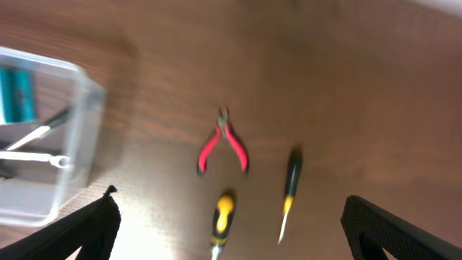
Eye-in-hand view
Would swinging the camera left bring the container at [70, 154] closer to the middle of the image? yes
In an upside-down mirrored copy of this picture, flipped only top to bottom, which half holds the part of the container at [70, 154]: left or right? left
